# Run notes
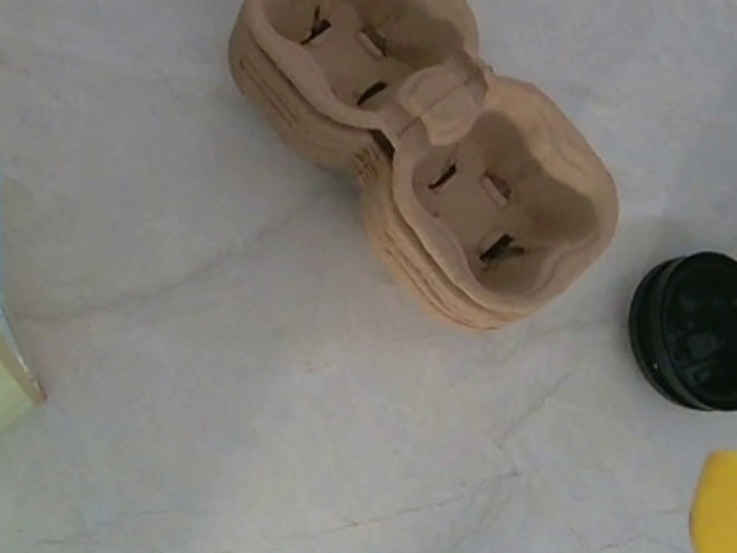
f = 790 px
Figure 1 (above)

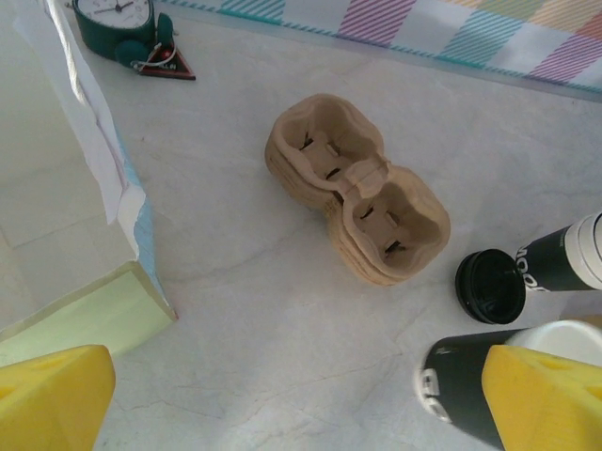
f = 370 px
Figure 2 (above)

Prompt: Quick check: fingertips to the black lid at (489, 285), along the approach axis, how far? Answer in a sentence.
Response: Measured along the approach axis, the fingertips are short of the black lid at (489, 285) by 31.0 centimetres.

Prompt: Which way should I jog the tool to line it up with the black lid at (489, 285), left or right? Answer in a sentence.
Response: With respect to the fingers, the black lid at (489, 285) is located on the right.

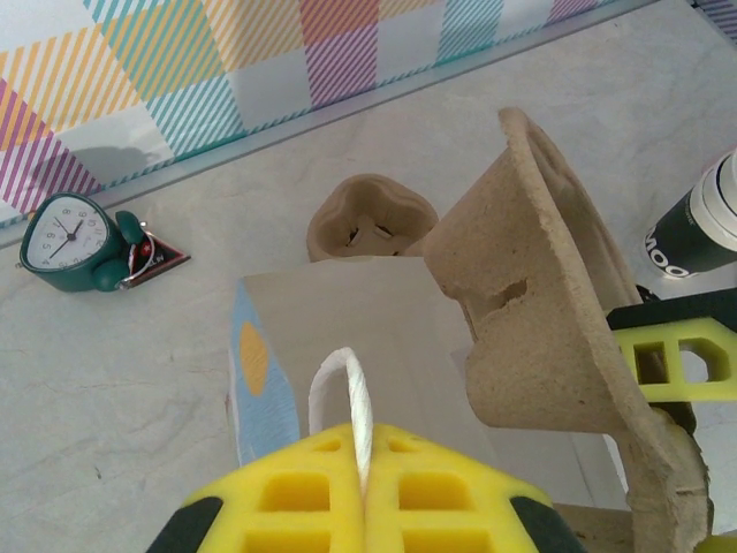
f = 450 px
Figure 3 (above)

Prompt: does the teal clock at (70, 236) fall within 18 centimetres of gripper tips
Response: No

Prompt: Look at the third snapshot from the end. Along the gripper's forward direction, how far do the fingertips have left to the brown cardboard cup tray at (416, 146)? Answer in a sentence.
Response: The remaining forward travel before the fingers are even with the brown cardboard cup tray at (416, 146) is 27.5 centimetres.

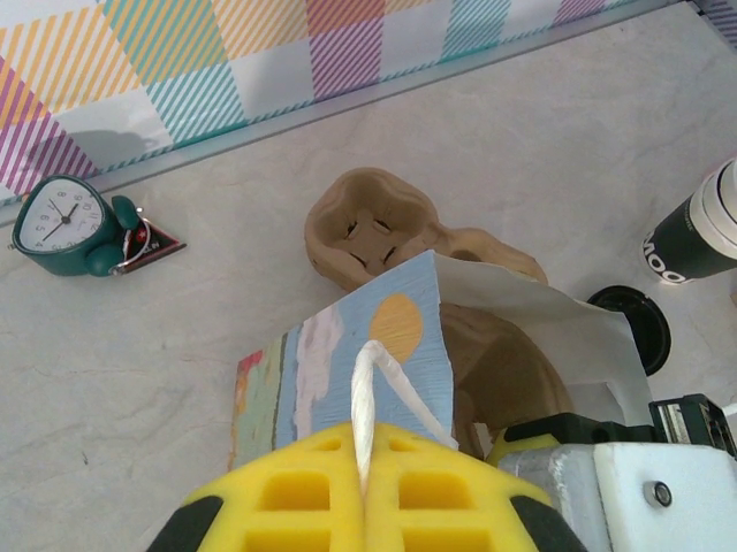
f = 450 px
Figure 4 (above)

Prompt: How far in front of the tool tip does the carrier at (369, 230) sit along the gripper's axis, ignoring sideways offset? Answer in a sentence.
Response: Projected onto the approach axis, the distance from the fingertips to the carrier at (369, 230) comes to 34.7 centimetres.

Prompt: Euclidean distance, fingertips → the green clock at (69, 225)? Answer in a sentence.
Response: The Euclidean distance from the gripper fingertips to the green clock at (69, 225) is 42.9 centimetres.

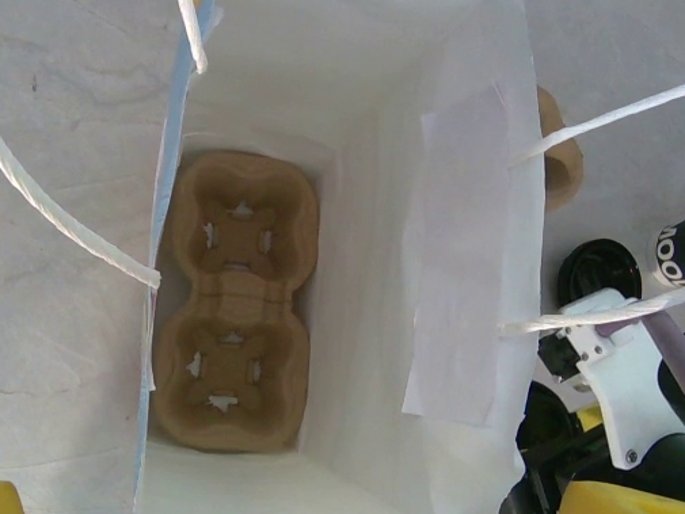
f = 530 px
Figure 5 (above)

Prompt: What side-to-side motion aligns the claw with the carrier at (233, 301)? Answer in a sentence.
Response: The TCP must translate sideways to align with the carrier at (233, 301), by 3.7 centimetres to the left.

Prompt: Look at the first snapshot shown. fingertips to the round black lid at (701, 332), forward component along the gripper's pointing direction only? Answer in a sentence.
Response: Depth-wise, along the approach, the round black lid at (701, 332) lies in front of the fingers by 31.0 centimetres.

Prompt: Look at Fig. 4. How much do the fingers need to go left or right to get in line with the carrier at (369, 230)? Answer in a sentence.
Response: The lateral shift required before the jaws line up with the carrier at (369, 230) is 0.7 centimetres to the right.

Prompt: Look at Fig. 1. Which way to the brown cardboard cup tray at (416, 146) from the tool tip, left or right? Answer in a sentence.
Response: Compared with the jaws, the brown cardboard cup tray at (416, 146) is off to the right.

